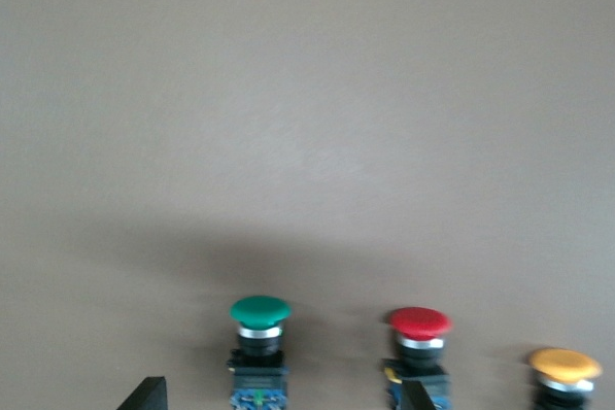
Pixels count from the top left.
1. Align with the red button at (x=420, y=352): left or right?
right
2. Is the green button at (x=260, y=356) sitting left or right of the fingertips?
left
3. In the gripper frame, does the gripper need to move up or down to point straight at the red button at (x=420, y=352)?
down
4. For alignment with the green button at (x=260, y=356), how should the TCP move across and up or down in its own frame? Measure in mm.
left 23, down 23
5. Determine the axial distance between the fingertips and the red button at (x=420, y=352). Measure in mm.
94
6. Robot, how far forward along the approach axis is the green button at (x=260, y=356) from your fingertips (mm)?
92
